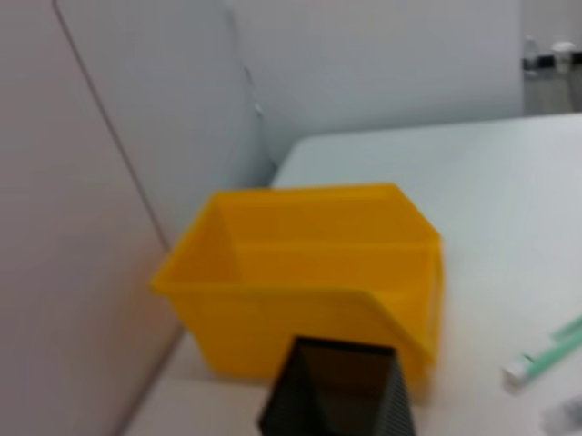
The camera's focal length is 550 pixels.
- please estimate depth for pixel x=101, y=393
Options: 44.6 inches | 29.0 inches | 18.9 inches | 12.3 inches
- 18.9 inches
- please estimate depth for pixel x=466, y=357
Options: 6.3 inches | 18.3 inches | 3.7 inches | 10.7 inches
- 18.3 inches
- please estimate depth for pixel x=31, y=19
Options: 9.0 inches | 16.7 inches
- 16.7 inches
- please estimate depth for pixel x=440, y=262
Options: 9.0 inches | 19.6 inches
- 19.6 inches
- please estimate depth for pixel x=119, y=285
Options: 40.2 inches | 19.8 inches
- 19.8 inches
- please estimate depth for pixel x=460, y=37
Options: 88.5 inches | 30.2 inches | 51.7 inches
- 30.2 inches
